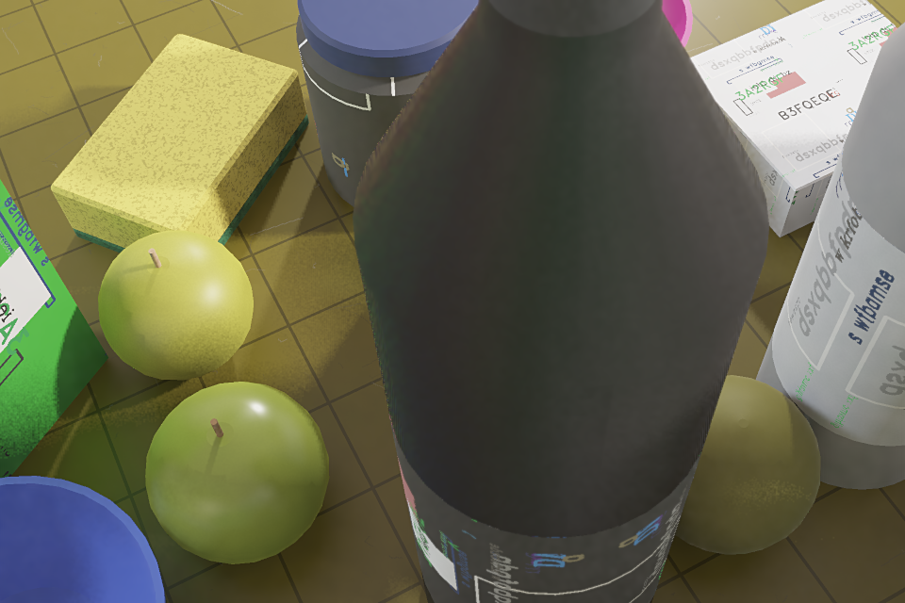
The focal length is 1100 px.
depth reading for the sponge at (184, 147):
51 centimeters
est. distance the sponge at (184, 147) to the ball at (751, 472):
29 centimeters
point (140, 250) → point (279, 424) length:
10 centimeters
